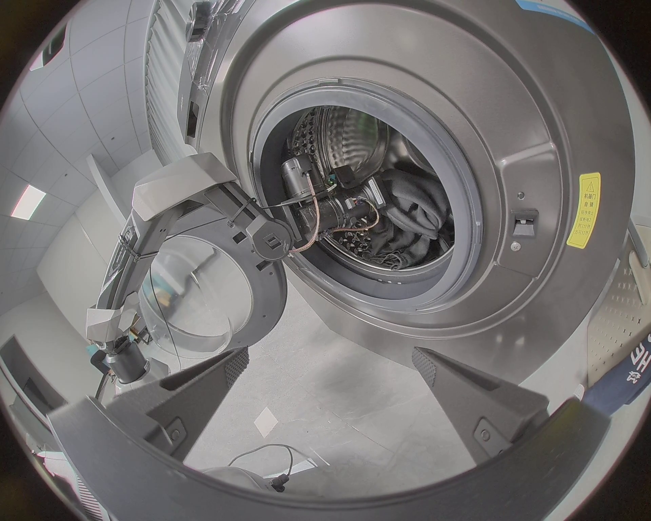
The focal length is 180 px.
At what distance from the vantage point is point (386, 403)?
38.2cm

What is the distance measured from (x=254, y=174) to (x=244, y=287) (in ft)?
0.81

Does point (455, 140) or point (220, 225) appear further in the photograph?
point (220, 225)

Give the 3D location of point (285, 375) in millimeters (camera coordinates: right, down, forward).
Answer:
(-156, 439, 593)

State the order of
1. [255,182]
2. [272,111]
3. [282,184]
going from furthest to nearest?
[282,184], [255,182], [272,111]

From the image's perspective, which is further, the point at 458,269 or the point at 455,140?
the point at 458,269

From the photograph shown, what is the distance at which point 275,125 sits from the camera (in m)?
0.15

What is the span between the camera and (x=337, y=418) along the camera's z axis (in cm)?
40.1

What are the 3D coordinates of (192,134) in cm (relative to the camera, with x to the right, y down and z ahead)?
(-27.8, -26.2, 26.0)

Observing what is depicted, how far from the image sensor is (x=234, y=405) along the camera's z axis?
55.1cm

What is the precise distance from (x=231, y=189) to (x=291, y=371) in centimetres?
65.2

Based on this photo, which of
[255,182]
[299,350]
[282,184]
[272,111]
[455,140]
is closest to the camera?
[455,140]

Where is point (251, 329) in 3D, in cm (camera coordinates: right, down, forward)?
(-20.2, 18.7, 43.6)

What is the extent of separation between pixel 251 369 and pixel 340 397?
45.4 centimetres

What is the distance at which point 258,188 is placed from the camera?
0.872ft

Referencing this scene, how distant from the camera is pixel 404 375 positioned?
0.42 meters

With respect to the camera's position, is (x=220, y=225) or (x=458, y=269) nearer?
(x=458, y=269)

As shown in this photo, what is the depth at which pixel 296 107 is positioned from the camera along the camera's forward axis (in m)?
0.13

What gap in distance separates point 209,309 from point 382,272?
0.42 metres

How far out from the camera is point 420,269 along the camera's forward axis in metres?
0.27

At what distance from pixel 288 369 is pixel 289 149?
706 millimetres

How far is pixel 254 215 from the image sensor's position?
203 mm

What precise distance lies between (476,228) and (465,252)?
0.03 metres
